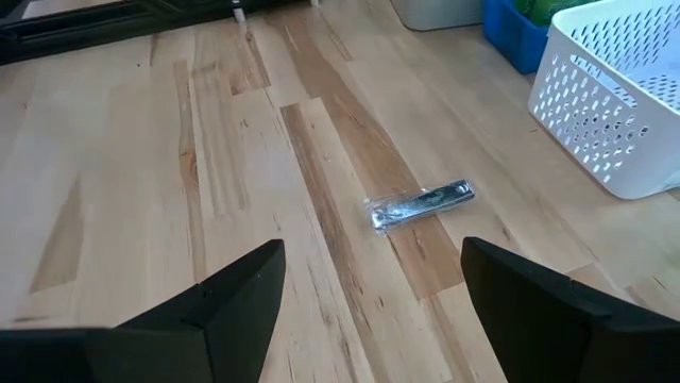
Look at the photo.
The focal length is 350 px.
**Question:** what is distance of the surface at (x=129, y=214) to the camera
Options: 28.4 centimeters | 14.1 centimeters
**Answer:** 28.4 centimeters

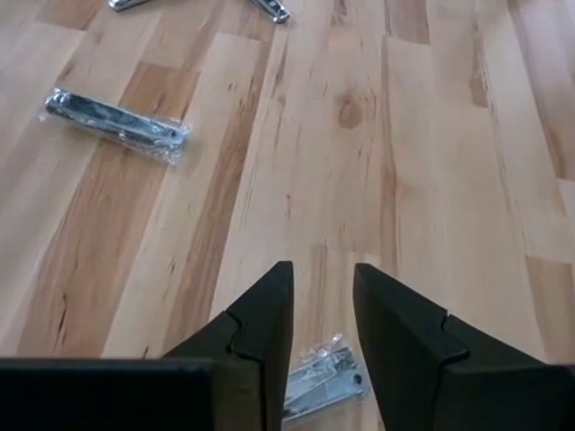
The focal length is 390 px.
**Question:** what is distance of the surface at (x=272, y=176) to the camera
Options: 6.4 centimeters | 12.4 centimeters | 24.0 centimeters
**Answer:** 24.0 centimeters

